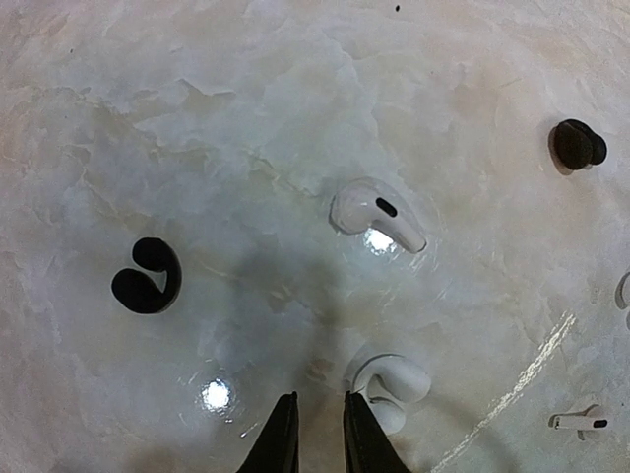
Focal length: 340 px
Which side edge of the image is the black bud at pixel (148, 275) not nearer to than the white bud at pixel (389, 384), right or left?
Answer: right
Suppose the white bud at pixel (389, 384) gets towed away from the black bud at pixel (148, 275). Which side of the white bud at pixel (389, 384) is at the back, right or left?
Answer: left
